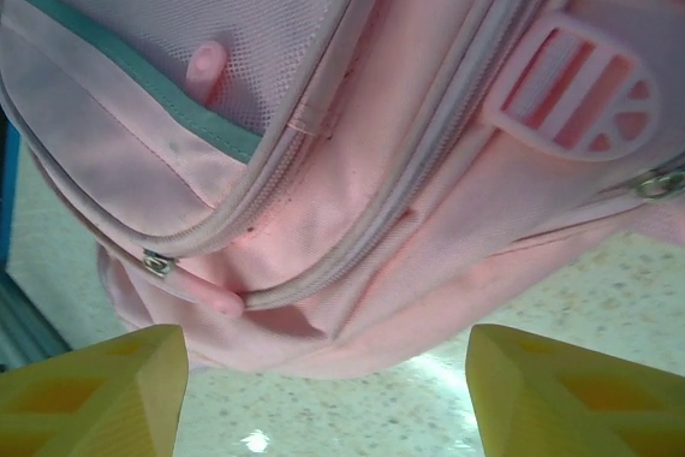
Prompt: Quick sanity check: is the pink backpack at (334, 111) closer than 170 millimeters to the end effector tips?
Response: yes

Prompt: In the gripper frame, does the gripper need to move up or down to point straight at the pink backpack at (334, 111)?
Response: up

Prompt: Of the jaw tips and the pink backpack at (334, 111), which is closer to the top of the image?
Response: the pink backpack at (334, 111)

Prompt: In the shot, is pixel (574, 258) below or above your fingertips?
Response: above

